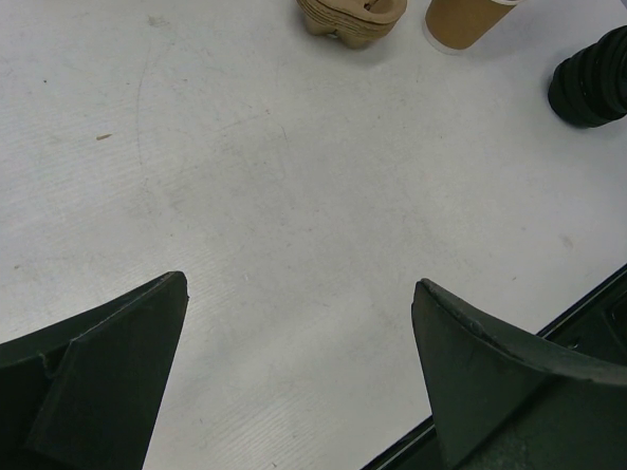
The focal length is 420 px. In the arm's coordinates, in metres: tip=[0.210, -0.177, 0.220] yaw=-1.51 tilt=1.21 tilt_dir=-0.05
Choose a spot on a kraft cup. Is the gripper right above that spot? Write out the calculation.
Kraft cup: pixel (463, 11)
Going straight down, the gripper lands at: (240, 330)
Gap right in the picture ≈ 0.197 m
Gap up in the picture ≈ 0.317 m
Picture right, in the arm's axes = (cos(yaw), sin(yaw)) = (cos(-1.51), sin(-1.51)) = (0.061, -0.998)
Picture up, in the arm's axes = (-sin(yaw), cos(yaw)) = (0.998, 0.061)
Move = gap right × picture right + gap up × picture up = 0.197 × (0.061, -0.998) + 0.317 × (0.998, 0.061) = (0.328, -0.177) m
Goal = tip + move = (0.210, -0.177) + (0.328, -0.177) = (0.538, -0.354) m
Distance to move = √(0.328² + (-0.177)²) = 0.373 m
Lined up (within 0.02 m)? 0.373 ≥ 0.02, so no
